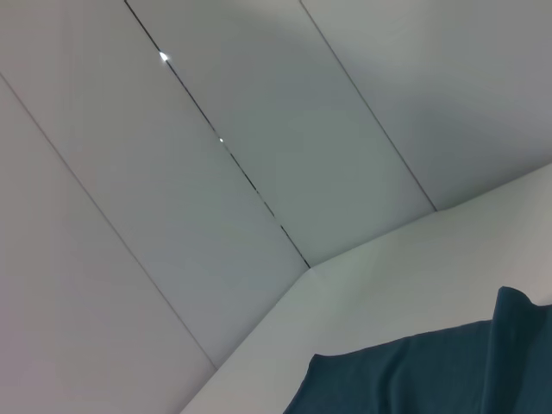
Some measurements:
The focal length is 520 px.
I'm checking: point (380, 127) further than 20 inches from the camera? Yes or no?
yes
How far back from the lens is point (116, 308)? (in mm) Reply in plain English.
In this image, the depth of point (116, 308) is roughly 993 millimeters.
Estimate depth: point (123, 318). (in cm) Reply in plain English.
Looking through the camera, point (123, 318) is about 100 centimeters away.
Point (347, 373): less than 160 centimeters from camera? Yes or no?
yes
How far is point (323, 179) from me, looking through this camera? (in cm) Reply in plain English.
The range from the camera to point (323, 179) is 121 centimeters.
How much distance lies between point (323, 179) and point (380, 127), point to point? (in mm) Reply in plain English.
Taking depth into account, point (323, 179) and point (380, 127) are 196 millimeters apart.
